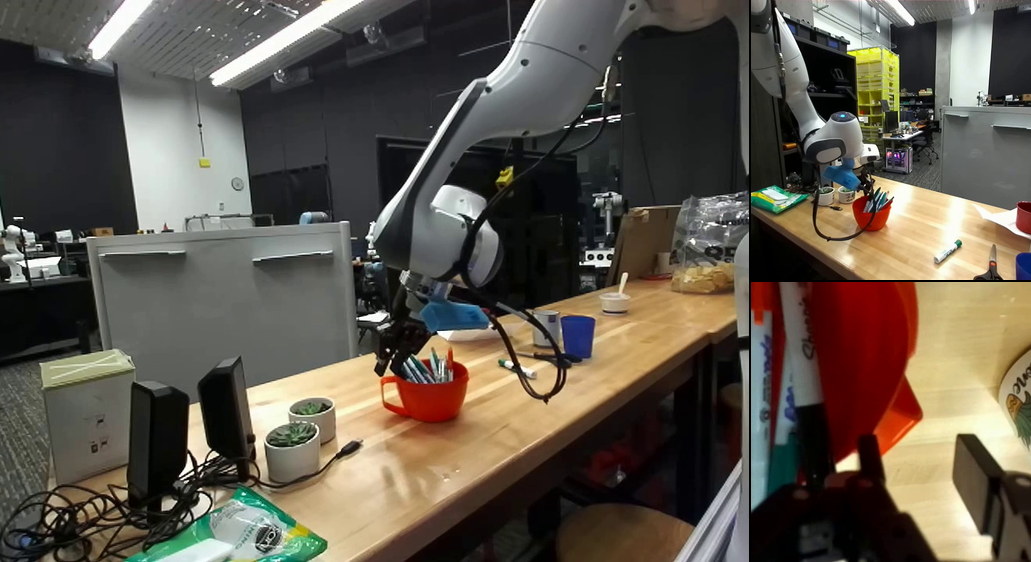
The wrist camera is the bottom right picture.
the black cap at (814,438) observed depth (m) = 0.147
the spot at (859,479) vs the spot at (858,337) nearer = spot at (859,479)
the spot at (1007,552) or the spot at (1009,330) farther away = spot at (1009,330)
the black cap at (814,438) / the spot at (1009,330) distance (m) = 0.156
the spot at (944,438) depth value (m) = 0.318
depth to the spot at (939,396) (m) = 0.282
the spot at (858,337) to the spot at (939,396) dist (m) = 0.126
